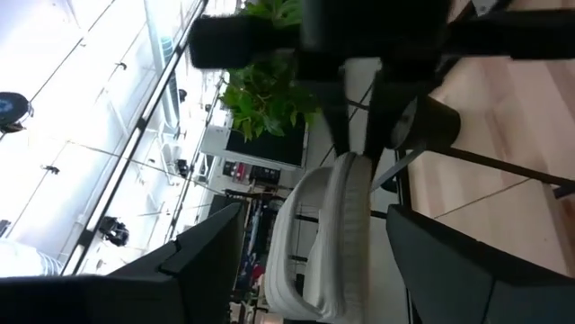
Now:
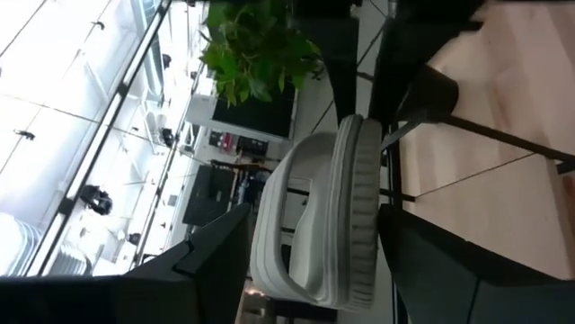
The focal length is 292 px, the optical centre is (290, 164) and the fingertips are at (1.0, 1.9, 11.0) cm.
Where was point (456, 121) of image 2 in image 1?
[455, 151]
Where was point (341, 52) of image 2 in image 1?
[335, 104]
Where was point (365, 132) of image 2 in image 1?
[355, 168]
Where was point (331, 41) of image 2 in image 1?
[326, 95]
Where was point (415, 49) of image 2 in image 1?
[397, 99]
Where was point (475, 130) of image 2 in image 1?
[473, 159]
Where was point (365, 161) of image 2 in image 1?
[355, 191]
